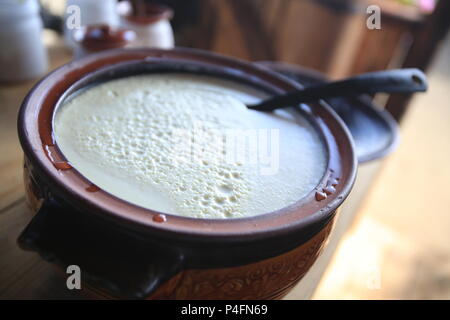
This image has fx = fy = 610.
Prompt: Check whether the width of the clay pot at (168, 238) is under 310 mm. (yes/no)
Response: yes

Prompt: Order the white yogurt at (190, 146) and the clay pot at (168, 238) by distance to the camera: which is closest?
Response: the clay pot

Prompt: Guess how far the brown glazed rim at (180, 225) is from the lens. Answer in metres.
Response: approximately 0.38 m

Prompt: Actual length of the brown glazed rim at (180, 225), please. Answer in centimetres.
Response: approximately 23 cm

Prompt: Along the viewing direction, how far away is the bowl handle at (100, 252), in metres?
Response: approximately 0.38 m

